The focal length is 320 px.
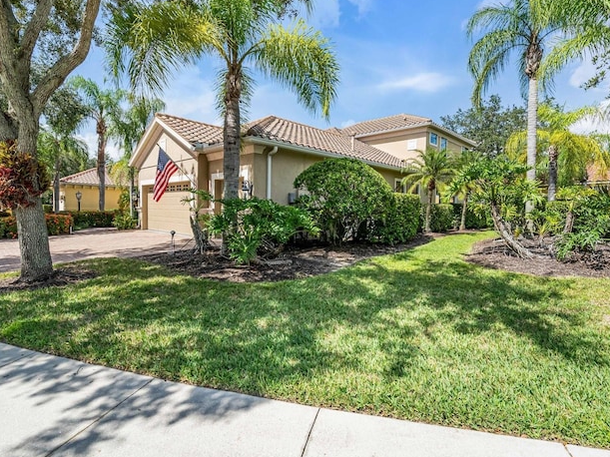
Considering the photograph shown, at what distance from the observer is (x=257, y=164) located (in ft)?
35.9

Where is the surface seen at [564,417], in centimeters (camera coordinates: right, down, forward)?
(206, 150, 253)

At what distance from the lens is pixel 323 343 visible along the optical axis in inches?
153

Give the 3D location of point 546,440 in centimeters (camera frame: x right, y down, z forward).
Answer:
(177, 155, 234)

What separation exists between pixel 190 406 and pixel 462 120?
50577 mm

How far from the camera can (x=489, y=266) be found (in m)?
7.90

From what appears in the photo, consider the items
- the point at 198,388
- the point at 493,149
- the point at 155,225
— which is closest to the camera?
the point at 198,388

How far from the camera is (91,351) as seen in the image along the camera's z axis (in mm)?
3700

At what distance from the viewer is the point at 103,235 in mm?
15645

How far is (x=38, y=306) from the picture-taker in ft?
17.1

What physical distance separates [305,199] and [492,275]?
530 cm

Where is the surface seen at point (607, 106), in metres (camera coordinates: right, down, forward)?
(11.75, -4.75, 12.19)

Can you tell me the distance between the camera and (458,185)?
8733 mm

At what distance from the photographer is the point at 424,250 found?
10.2 meters

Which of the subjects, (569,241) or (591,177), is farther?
(591,177)

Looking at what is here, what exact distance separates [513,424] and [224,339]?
3006 mm

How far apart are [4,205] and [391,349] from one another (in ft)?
25.1

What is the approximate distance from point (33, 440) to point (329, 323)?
3.17 m

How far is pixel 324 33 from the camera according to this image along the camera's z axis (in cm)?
747

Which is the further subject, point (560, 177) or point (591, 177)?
point (591, 177)

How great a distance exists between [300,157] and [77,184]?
83.2 feet

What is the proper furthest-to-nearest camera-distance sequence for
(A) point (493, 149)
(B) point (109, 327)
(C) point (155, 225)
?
1. (A) point (493, 149)
2. (C) point (155, 225)
3. (B) point (109, 327)
